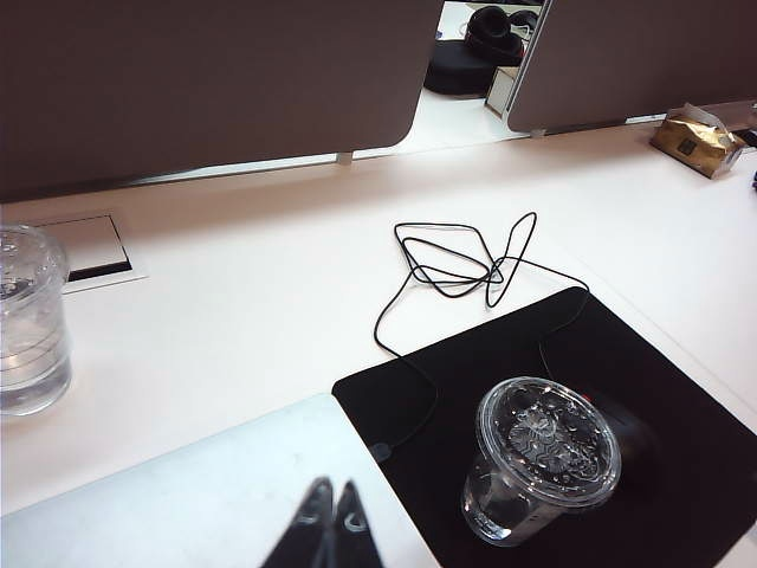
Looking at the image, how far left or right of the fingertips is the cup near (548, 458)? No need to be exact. Roughly 11 centimetres right.
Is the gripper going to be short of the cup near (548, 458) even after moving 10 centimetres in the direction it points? yes
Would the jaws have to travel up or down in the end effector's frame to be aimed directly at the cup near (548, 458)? You'd move down.
